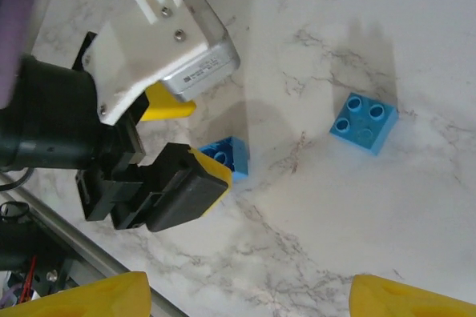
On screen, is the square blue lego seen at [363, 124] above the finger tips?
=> Yes.
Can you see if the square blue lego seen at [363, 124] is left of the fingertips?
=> No.
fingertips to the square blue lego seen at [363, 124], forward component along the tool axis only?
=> Approximately 130 mm.
